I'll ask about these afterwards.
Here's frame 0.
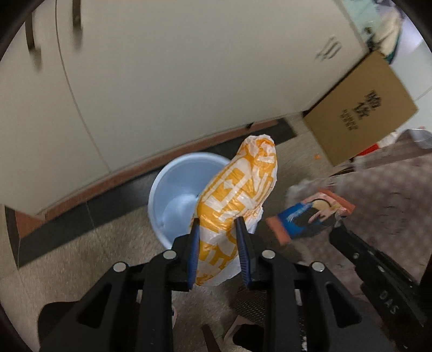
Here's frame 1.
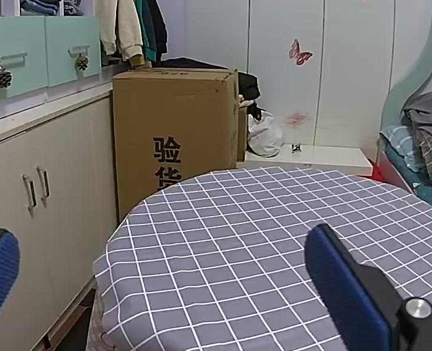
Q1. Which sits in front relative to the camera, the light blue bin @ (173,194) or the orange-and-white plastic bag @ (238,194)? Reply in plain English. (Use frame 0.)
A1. The orange-and-white plastic bag is nearer.

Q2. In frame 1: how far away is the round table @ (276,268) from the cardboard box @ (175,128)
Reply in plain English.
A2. Somewhere around 95.6 cm.

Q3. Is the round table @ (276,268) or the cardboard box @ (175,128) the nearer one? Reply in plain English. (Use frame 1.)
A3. The round table is the nearer one.

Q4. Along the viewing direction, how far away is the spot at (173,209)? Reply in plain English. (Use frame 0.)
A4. Around 53.0 cm.

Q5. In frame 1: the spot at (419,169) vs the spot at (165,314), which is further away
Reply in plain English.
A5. My answer is the spot at (419,169).

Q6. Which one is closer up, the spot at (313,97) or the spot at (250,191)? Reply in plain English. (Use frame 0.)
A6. Pretty sure it's the spot at (250,191).

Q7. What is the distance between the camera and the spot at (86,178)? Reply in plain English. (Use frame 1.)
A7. About 127.1 cm from the camera.

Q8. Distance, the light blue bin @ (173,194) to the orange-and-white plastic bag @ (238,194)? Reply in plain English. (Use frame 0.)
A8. I'd say 42.7 cm.

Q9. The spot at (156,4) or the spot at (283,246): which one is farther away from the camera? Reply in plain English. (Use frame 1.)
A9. It would be the spot at (156,4).

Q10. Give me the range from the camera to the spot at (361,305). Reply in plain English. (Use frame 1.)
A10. Around 8.4 cm.

